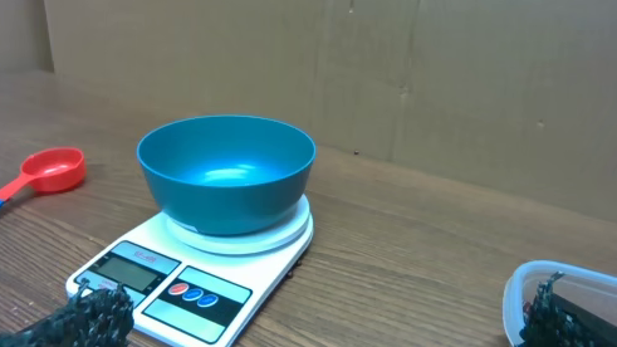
Tell me the distance between the camera and the red scoop @ (20, 182). Tell me briefly.
=> 0.443 m, roughly.
Would you mind estimating how wide the blue bowl @ (226, 172) is? Tell me briefly.
=> Maybe 0.138 m.
For the white scale @ (179, 289) and the blue bowl @ (226, 172), which is farther from the camera? Tell me briefly.
=> the blue bowl
Distance, the white scale @ (179, 289) to the red scoop @ (20, 182)? Tell me briefly.
=> I get 0.258 m.
